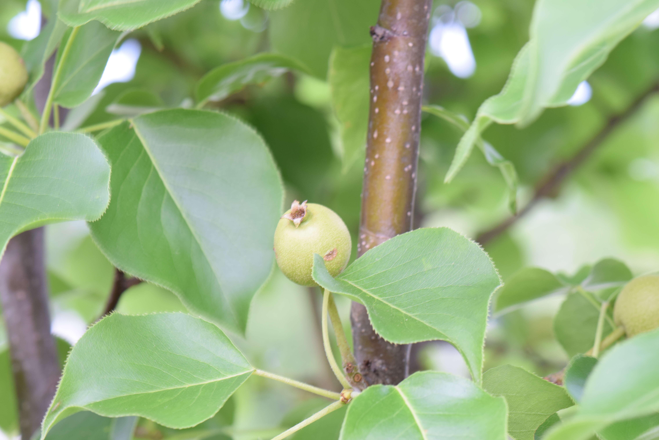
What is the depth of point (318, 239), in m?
0.867
